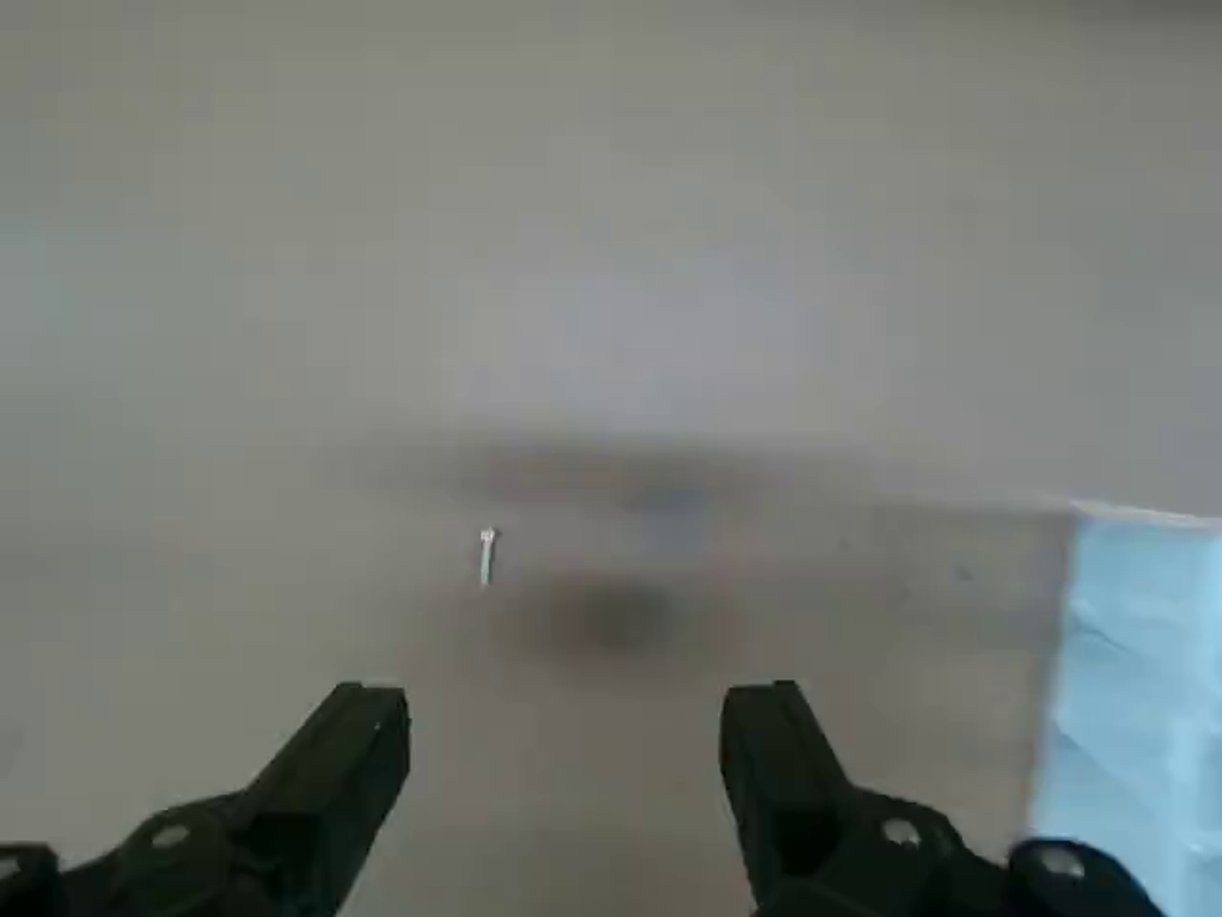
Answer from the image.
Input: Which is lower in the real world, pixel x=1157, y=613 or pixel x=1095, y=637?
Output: pixel x=1095, y=637
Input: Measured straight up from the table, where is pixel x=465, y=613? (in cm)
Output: 0.0
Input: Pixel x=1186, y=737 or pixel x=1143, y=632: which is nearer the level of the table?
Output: pixel x=1143, y=632
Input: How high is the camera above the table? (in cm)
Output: 36.0
